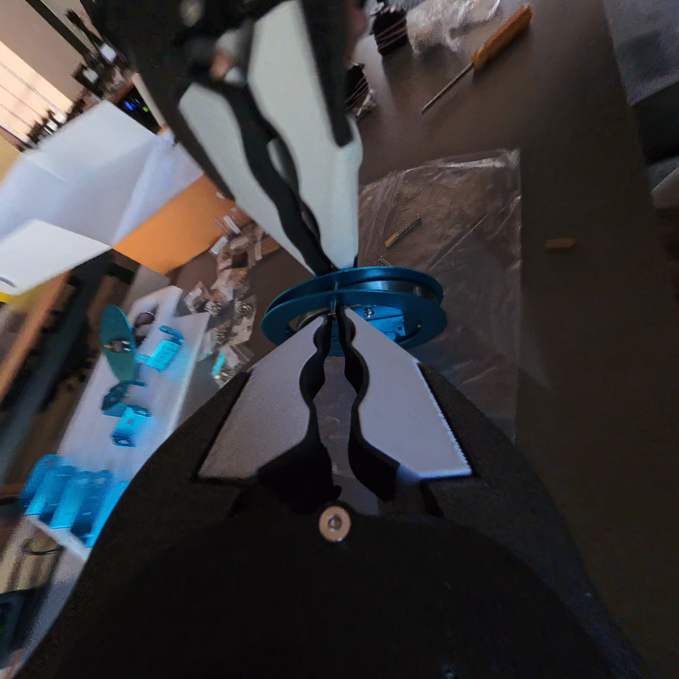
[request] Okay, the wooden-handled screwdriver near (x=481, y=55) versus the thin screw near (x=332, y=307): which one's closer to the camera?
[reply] The thin screw.
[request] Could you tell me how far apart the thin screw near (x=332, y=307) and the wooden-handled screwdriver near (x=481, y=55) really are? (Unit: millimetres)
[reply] Approximately 366 mm.
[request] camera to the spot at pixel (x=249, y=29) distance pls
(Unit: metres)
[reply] Approximately 0.093 m.
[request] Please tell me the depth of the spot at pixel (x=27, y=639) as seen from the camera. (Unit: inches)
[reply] Approximately 13.2 in.
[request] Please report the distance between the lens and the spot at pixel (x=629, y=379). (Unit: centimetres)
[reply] Approximately 16.1 cm.
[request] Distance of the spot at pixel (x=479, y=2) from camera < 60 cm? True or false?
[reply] True.
